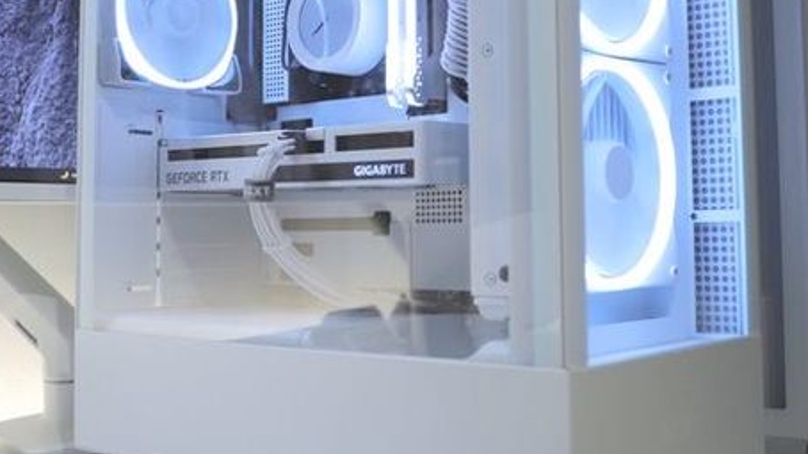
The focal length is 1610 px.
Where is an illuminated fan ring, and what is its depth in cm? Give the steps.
Pixel: (662, 171)
Edges: (632, 64), (641, 285)
Size in the image = √((641 − 632)² + (285 − 64)²) = 221 px
True size ≈ 12.7 cm
Depth = focal length × true size / size in the image = 1610 × 12.7 / 221 = 92.5 cm
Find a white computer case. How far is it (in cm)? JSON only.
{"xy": [431, 137], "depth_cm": 91.0}
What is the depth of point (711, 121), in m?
0.955
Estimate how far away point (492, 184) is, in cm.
84.8
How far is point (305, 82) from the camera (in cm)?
101.5
